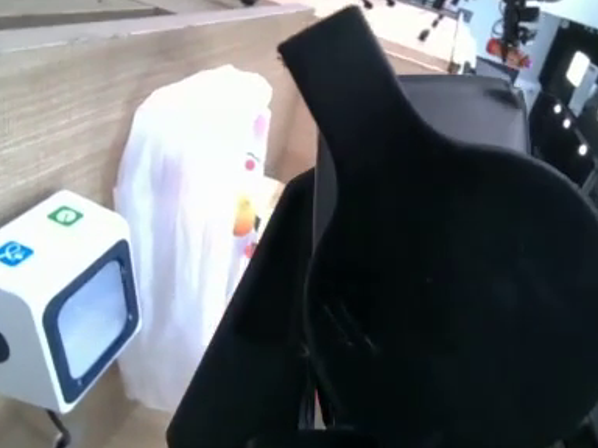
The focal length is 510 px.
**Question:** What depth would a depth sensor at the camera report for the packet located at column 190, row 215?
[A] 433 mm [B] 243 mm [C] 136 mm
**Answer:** A

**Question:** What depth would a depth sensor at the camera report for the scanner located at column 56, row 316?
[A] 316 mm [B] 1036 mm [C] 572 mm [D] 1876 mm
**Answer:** A

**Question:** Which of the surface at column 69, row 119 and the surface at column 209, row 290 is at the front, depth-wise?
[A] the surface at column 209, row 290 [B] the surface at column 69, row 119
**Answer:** B

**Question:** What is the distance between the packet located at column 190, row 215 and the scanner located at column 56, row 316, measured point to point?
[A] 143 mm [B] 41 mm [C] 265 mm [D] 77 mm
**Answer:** A

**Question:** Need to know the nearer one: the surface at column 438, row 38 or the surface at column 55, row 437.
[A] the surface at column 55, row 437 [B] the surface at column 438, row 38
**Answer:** A

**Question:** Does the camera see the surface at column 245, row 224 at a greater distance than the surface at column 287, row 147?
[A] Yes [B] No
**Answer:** B

